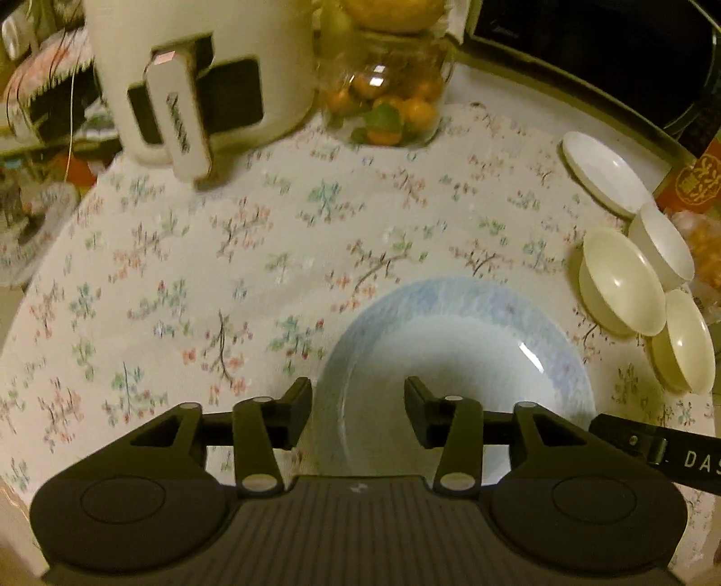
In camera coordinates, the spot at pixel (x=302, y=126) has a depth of 341 mm.
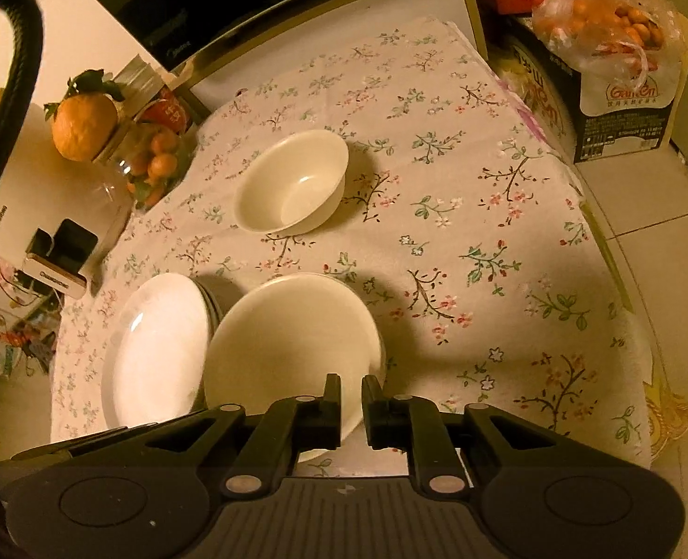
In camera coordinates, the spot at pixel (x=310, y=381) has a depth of 203 mm.
